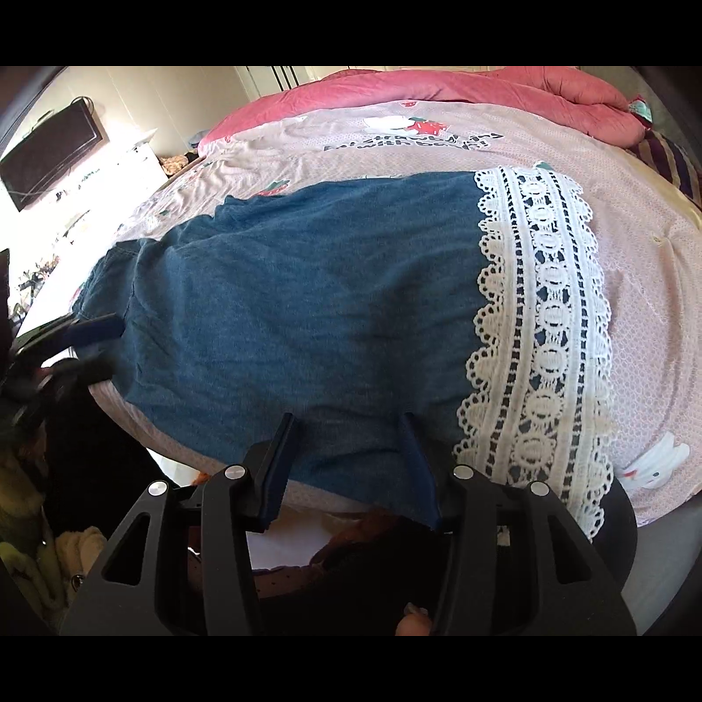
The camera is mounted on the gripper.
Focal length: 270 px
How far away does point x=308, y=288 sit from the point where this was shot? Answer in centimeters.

13.4

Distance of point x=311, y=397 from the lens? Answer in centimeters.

11.6

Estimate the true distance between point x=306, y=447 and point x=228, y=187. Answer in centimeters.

41.4

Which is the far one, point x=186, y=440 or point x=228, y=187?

point x=228, y=187

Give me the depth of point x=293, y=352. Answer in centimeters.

12.4

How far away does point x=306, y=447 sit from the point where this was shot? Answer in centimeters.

11.1

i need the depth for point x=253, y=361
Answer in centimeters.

12.9

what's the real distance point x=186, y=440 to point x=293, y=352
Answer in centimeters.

8.2

